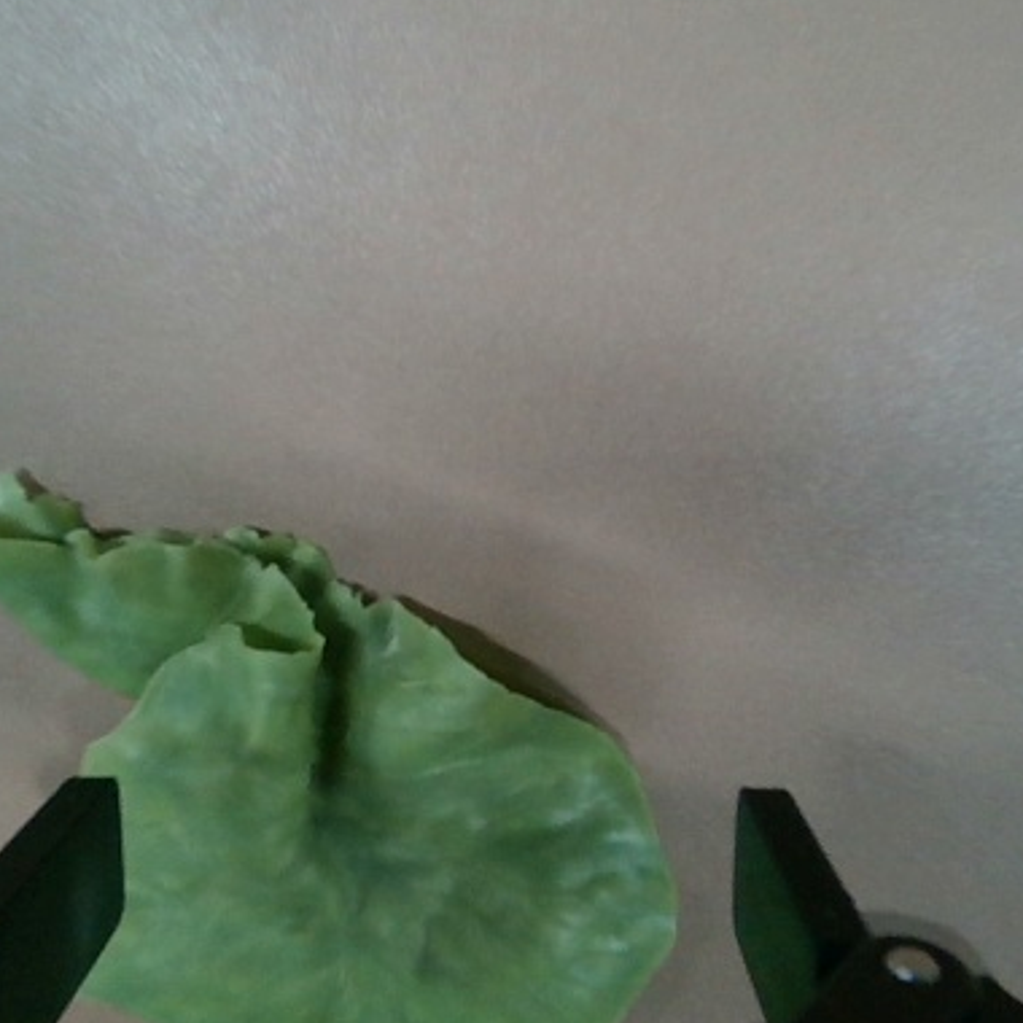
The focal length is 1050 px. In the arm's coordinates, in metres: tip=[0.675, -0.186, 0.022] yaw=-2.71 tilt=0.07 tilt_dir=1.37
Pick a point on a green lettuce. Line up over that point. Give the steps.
Green lettuce: pixel (399, 873)
Where the gripper would land: (440, 787)
Gap right in the image ≈ -0.008 m
Gap up in the image ≈ -0.018 m
Image right, in the arm's axes = (cos(yaw), sin(yaw)) = (cos(-2.71), sin(-2.71)) = (-0.908, -0.418)
Image up, in the arm's axes = (-sin(yaw), cos(yaw)) = (0.418, -0.908)
Move = gap right * image right + gap up * image up = -0.008 * (-0.908, -0.418) + (-0.018) * (0.418, -0.908) = (0.000, 0.020) m
Goal = tip + move = (0.675, -0.186) + (0.000, 0.020) = (0.675, -0.166) m
Distance to move = sqrt(0.000^2 + 0.020^2) = 0.02000 m
Lined up before moving (within 0.02 m)? 0.02000 >= 0.02, so no
